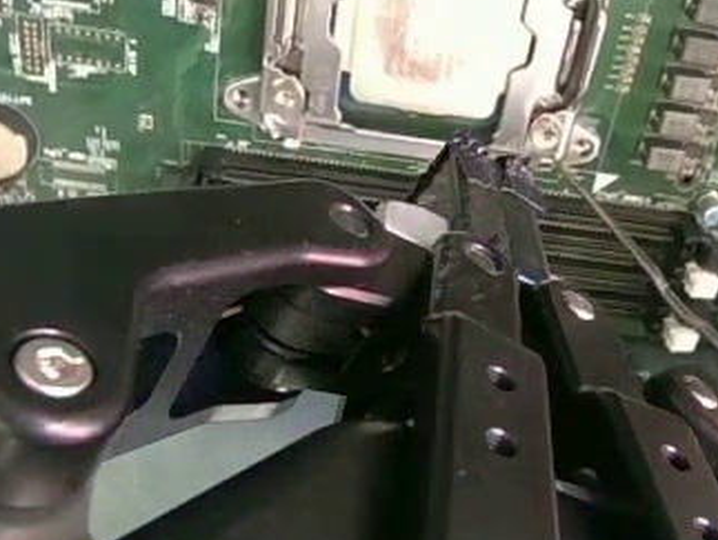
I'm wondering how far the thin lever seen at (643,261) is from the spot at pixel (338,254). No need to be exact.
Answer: Estimated: 16 centimetres.
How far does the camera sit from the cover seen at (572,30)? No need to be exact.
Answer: It's roughly 22 centimetres from the lens.
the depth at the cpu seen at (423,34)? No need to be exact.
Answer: Around 22 centimetres.
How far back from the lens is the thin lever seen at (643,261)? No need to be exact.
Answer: Roughly 25 centimetres.
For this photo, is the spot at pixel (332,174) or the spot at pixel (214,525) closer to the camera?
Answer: Closer: the spot at pixel (214,525)
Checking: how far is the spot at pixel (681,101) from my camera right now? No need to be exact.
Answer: The depth is 23 centimetres.
